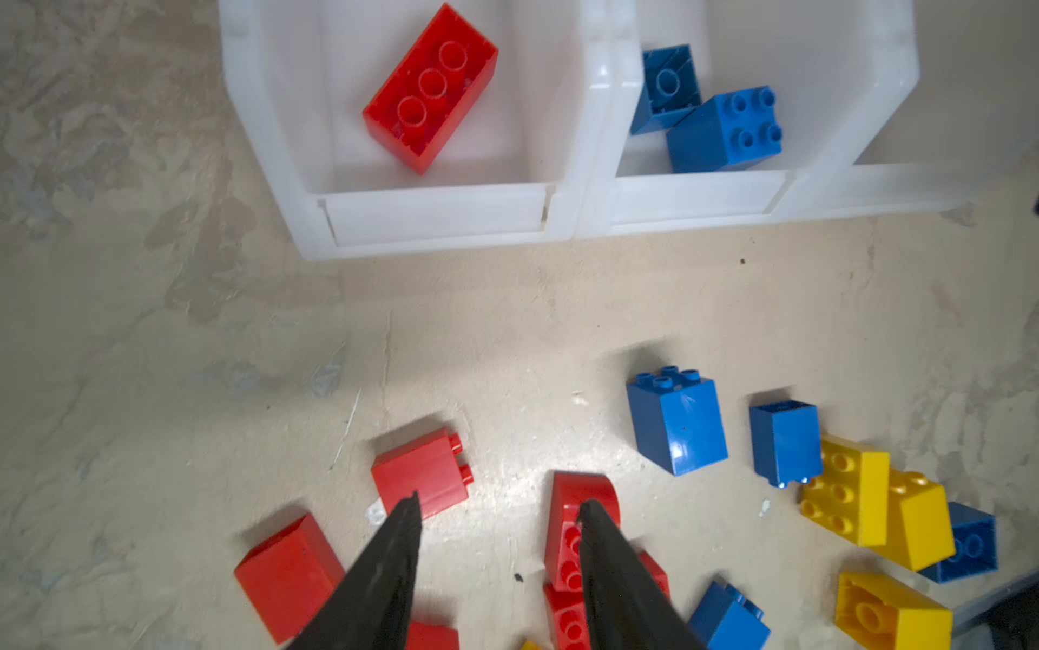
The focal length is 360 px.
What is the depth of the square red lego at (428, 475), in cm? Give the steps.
Actual span ~ 3.9 cm
Edge pixels: (379, 498), (458, 462)
Span in the image = sqrt((458 - 379)**2 + (498 - 462)**2) = 87 px
Distance from the camera = focal length * actual span / span in the image = 360 * 3.9 / 87 = 16.1 cm
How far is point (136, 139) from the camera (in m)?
0.169
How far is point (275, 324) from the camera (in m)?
0.177
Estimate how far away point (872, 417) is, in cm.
23.5
